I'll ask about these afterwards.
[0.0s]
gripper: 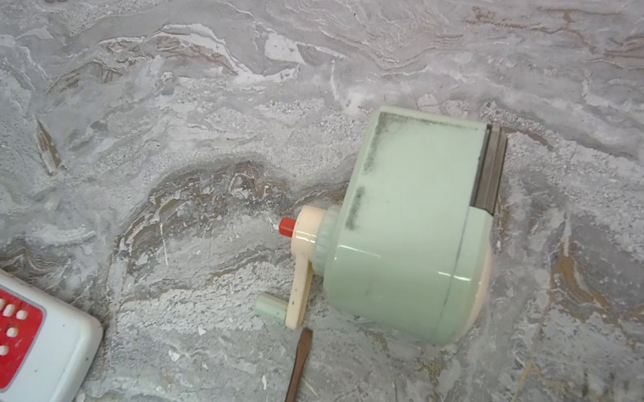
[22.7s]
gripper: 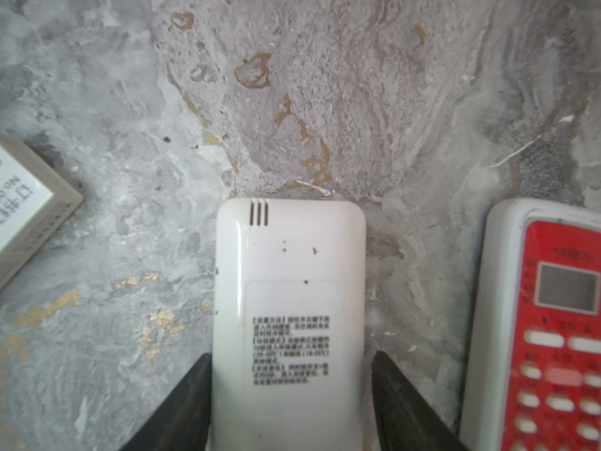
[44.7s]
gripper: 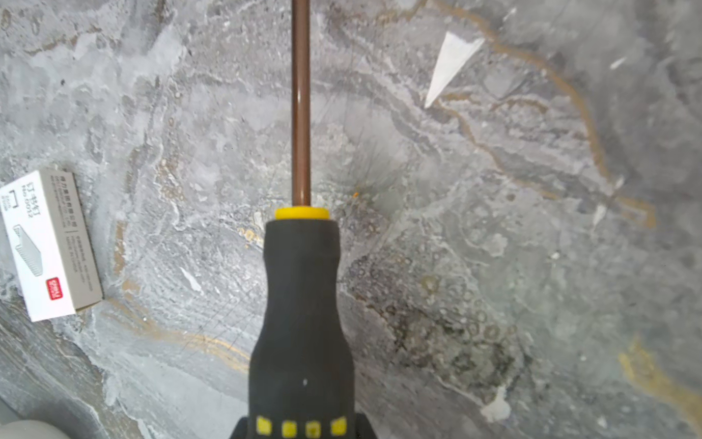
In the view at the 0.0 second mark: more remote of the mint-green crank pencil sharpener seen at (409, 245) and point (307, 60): point (307, 60)
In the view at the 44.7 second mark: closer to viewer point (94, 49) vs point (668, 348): point (668, 348)
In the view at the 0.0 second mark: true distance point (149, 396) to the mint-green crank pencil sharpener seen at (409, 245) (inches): 6
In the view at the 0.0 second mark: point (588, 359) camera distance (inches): 6
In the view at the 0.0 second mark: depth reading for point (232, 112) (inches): 10
